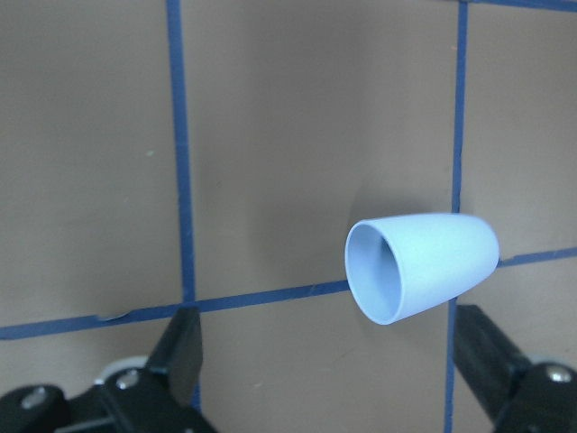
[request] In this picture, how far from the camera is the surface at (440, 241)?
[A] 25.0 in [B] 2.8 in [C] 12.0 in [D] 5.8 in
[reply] [C] 12.0 in
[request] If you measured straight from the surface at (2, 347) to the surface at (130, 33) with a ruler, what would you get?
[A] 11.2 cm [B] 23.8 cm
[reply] [B] 23.8 cm
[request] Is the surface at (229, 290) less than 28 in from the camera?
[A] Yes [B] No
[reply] [A] Yes
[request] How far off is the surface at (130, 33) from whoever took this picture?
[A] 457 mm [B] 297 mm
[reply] [B] 297 mm
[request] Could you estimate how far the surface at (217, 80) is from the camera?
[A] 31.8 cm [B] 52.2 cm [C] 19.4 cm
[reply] [A] 31.8 cm
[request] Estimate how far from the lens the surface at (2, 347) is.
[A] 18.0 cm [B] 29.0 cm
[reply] [B] 29.0 cm
